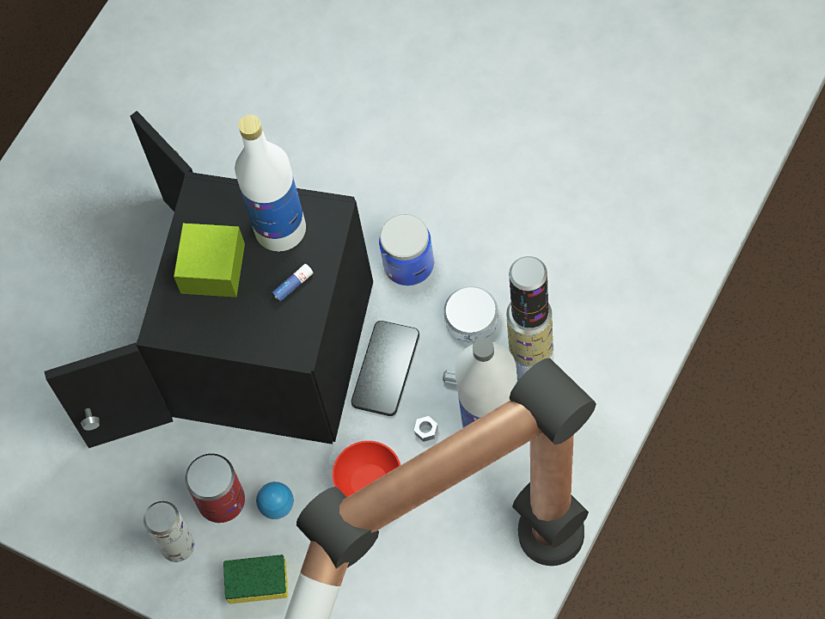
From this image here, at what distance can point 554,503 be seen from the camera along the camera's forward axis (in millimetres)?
2766

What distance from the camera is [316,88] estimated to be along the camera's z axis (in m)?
3.334

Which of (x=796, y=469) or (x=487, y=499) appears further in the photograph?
(x=796, y=469)

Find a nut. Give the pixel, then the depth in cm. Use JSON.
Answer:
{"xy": [424, 422], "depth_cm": 305.5}

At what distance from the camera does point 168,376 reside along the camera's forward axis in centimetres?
293.9

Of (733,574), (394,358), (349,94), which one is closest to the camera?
(394,358)

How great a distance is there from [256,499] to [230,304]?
32.0cm

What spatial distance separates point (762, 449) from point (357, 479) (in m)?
1.071

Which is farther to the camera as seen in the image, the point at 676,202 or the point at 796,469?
the point at 796,469

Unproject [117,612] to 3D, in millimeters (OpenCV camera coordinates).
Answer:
(-558, 572, 3754)

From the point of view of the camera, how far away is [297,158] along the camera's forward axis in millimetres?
3281

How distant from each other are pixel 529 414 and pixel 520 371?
49.6 centimetres

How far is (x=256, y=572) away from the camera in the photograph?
295.3 centimetres

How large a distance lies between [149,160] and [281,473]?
0.534 m

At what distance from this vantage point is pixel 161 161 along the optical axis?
3.044m

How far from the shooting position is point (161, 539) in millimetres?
2899

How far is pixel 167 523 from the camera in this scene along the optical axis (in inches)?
113.62

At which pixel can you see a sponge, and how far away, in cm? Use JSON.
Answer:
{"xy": [255, 579], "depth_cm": 294.9}

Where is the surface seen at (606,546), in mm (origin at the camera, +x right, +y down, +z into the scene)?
(364, 445, 3737)
